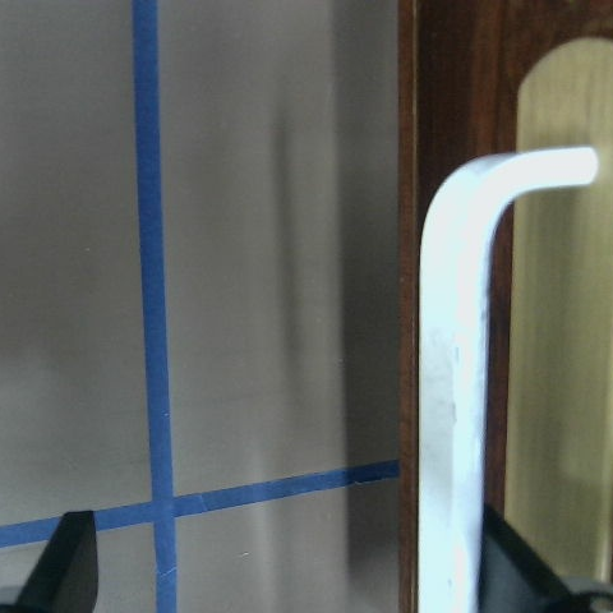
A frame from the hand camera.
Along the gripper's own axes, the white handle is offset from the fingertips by 4.2 cm right, 8.4 cm up and 1.9 cm back.
